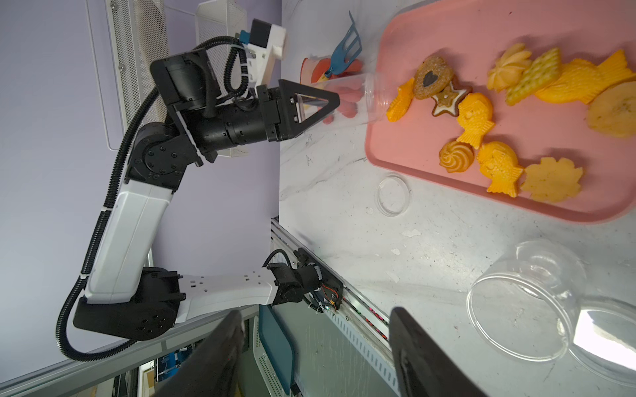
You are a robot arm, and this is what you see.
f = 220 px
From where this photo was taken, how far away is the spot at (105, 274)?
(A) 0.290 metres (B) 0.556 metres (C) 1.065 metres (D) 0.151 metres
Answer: (A)
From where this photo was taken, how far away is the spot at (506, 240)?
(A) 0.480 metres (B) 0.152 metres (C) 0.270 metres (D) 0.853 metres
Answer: (C)
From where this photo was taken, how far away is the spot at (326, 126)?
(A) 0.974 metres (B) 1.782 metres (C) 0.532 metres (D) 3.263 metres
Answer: (C)
